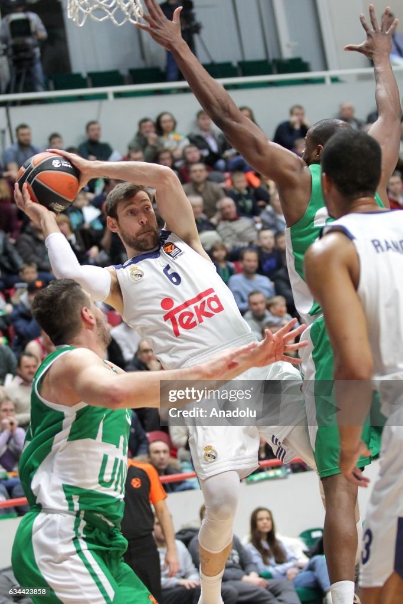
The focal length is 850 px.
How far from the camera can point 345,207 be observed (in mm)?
3332

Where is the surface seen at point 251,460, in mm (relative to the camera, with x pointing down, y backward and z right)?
(881, -4711, 279)

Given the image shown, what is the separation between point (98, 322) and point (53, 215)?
42.6 inches

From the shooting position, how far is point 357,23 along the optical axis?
17281 mm

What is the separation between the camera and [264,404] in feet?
15.8

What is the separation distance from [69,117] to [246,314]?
6146 millimetres

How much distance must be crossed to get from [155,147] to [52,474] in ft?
33.7

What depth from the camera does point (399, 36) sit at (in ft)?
56.1

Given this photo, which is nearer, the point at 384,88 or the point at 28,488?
the point at 28,488

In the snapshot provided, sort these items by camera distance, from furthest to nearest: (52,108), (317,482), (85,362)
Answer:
(52,108), (317,482), (85,362)

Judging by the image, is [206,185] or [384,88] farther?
[206,185]

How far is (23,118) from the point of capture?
574 inches

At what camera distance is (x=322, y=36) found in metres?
17.8

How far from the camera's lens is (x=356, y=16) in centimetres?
1723

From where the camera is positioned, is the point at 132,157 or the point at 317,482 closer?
the point at 317,482

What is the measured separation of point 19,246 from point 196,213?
2.59m

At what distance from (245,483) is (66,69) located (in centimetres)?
1070

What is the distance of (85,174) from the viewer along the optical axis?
17.1ft

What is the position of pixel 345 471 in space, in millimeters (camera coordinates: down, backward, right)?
(627, -3131, 532)

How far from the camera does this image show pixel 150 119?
14.3m

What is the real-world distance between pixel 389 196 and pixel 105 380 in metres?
11.0

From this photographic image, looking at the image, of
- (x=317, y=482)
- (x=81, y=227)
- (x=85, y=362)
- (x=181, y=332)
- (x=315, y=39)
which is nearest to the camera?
(x=85, y=362)

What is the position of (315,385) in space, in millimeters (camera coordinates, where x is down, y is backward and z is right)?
(438, -4441, 600)
